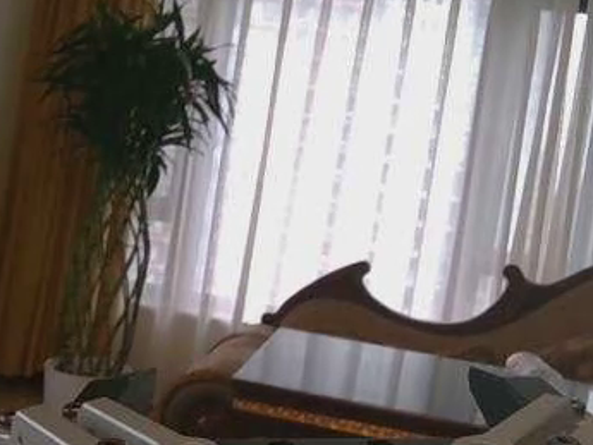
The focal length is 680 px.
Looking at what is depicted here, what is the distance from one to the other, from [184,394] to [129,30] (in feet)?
4.50

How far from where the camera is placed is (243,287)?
3.23 meters

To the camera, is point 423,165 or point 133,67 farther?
point 423,165

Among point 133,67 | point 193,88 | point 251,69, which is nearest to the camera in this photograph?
point 133,67

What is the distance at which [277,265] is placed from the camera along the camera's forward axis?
10.550 ft

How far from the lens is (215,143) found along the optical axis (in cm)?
325.0

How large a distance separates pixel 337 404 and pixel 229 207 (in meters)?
2.36

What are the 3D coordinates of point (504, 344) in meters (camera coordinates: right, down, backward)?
(0.750, 0.440, -2.459)

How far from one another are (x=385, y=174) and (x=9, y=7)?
184.3 centimetres

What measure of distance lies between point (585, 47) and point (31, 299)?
2.81m

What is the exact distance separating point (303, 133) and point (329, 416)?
7.764 feet

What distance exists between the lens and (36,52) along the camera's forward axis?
3.15 metres

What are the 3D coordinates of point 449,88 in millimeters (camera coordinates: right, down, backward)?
(702, -616, -3131)

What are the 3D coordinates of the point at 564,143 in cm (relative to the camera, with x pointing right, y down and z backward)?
(121.4, -35.9, -309.3)

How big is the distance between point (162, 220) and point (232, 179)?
1.331 feet

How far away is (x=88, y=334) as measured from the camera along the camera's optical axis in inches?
114.66

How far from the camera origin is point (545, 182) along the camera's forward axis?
3.10m

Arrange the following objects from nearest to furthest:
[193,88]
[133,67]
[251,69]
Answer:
[133,67] < [193,88] < [251,69]

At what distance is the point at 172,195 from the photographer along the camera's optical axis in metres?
3.28

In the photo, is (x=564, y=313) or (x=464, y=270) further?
(x=464, y=270)

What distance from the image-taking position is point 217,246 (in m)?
3.25

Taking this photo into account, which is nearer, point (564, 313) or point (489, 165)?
point (564, 313)

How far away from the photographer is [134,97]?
7.972ft
